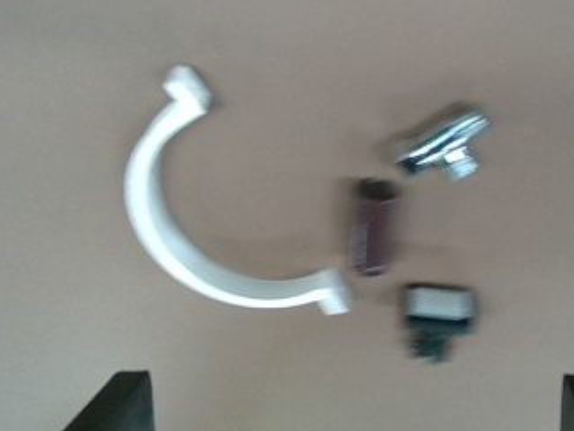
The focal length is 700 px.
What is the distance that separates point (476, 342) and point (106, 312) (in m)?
0.282

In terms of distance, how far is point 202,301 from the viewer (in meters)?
0.541

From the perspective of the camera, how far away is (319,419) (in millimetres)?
589

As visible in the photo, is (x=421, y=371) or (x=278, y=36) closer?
(x=278, y=36)

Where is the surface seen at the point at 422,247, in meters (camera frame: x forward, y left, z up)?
(0.485, -0.096, -0.023)

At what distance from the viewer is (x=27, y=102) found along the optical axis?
476mm

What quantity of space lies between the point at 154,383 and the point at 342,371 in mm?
153

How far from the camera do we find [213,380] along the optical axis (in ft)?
1.911

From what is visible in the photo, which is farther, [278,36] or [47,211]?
[47,211]

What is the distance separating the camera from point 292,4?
0.410m

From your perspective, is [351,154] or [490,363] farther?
[490,363]

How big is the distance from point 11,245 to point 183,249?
12.9cm

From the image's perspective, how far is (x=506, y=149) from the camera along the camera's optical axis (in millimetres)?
435

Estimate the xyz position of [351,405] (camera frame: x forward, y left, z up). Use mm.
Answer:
(575, -54, -153)

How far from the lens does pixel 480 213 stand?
463 millimetres

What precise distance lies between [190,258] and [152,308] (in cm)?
6.6

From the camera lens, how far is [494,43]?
1.313 ft

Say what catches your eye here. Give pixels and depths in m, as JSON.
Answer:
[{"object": "white curved clip", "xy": [165, 240], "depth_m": 0.498}]
